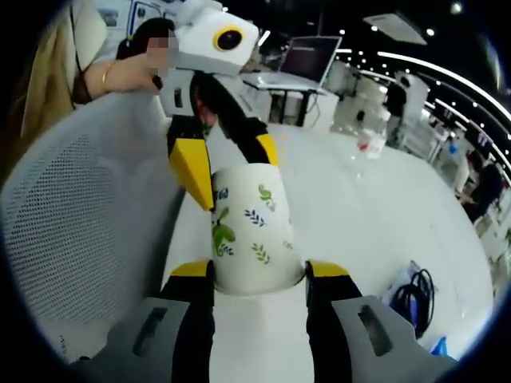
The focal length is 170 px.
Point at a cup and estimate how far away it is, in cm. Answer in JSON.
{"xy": [256, 259], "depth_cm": 8.8}
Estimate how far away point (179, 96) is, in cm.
10.7
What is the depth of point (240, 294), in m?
0.082
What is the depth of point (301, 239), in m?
0.221
